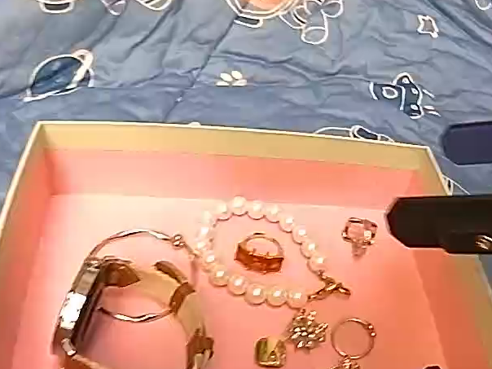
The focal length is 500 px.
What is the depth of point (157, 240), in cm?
24.0
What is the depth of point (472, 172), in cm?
31.6
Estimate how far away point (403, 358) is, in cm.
21.7
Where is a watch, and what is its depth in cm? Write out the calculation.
Position in the image: (160, 283)
Endpoints: (65, 298), (211, 356)
Apparent span = √((211 − 65)² + (356 − 298)²) = 157 px
Real span ≈ 6.0 cm
Depth = focal length × real span ÷ apparent span = 500 × 6.0 ÷ 157 = 19.1 cm
